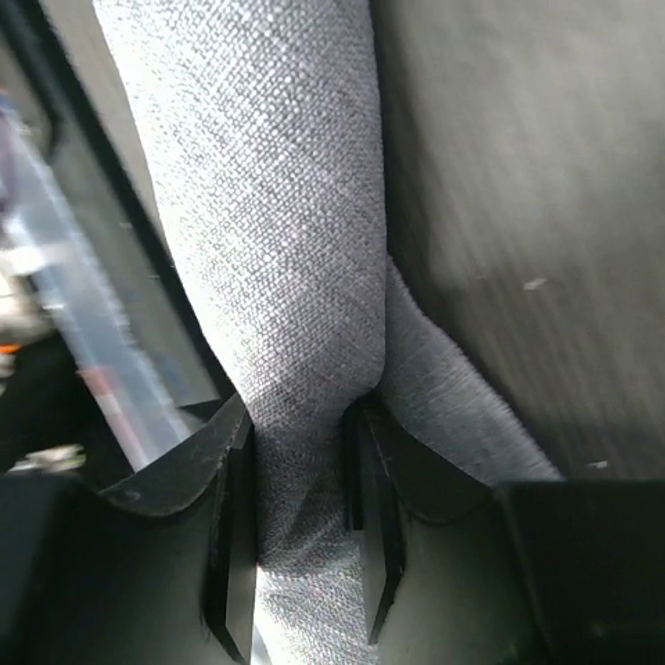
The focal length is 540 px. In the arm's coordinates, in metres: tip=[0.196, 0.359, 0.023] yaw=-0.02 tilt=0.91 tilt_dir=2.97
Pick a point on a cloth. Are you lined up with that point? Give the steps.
Cloth: at (252, 93)
Going straight down, the gripper lands at: (349, 374)
Gap right in the picture ≈ 0.001 m
Gap up in the picture ≈ 0.084 m
Picture right, in the arm's axes = (cos(yaw), sin(yaw)) = (cos(-0.02), sin(-0.02)) = (1.000, -0.020)
Picture up, in the arm's axes = (-sin(yaw), cos(yaw)) = (0.020, 1.000)
Move = gap right × picture right + gap up × picture up = 0.001 × (1.000, -0.020) + 0.084 × (0.020, 1.000) = (0.003, 0.084) m
Goal = tip + move = (0.196, 0.359) + (0.003, 0.084) = (0.199, 0.443) m
Distance to move = √(0.003² + 0.084²) = 0.084 m
Lined up (within 0.02 m)? 0.084 ≥ 0.02, so no
